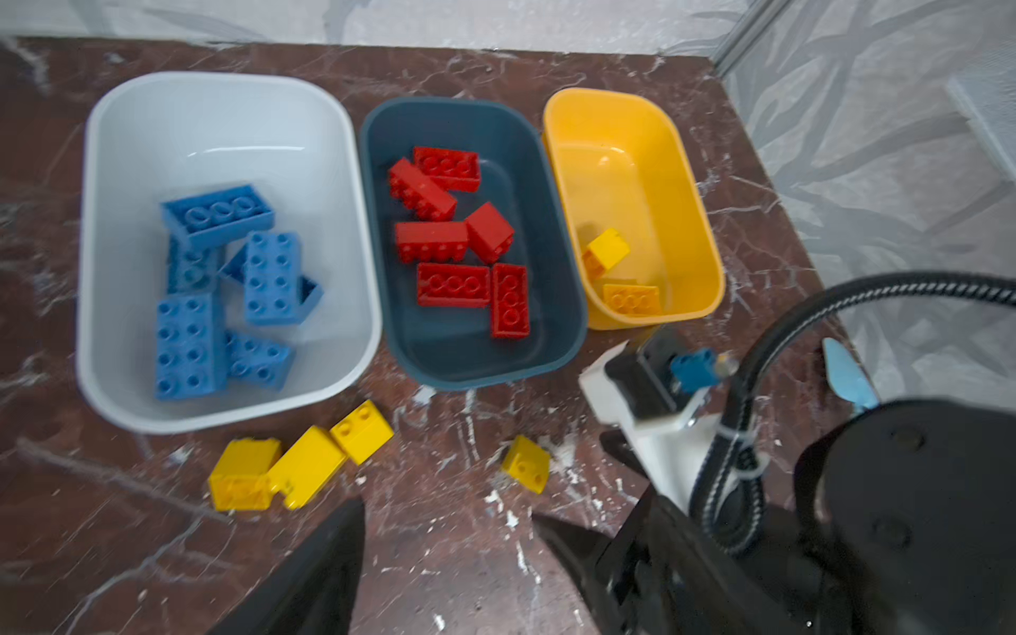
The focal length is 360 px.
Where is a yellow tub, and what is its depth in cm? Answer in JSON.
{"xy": [707, 231], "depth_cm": 37.3}
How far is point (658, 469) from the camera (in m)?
0.164
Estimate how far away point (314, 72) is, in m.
0.370
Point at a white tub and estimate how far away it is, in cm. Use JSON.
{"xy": [88, 247], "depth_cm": 21.3}
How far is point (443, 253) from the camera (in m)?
0.325
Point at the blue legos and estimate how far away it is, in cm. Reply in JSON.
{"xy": [271, 276], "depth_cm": 25.7}
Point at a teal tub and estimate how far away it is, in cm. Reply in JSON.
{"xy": [477, 382], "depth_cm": 25.8}
